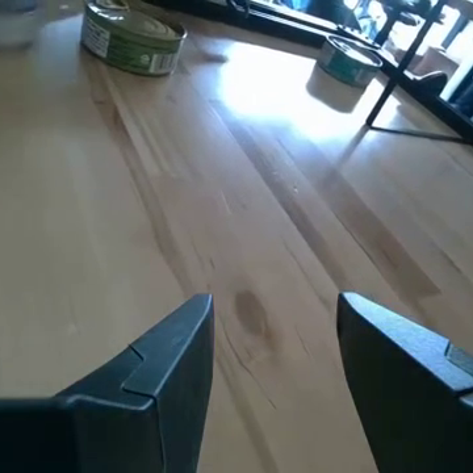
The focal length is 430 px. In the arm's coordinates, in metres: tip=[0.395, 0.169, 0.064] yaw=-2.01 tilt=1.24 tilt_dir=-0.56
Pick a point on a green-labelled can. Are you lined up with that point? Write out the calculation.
Green-labelled can: pixel (135, 40)
Where the gripper would land if lowered vertically: (202, 436)
Error right in the image ≈ -0.087 m
Error up in the image ≈ 0.285 m
Image right, in the arm's axes = (cos(yaw), sin(yaw)) = (cos(-2.01), sin(-2.01)) = (-0.425, -0.905)
Image up, in the arm's axes = (-sin(yaw), cos(yaw)) = (0.905, -0.425)
Move = error right × image right + error up × image up = -0.087 × (-0.425, -0.905) + 0.285 × (0.905, -0.425) = (0.295, -0.042) m
New position = tip + move = (0.395, 0.169) + (0.295, -0.042) = (0.690, 0.127) m
Distance to move = √(0.295² + (-0.042)²) = 0.298 m
Lined up (within 0.02 m)? 0.298 ≥ 0.02, so no
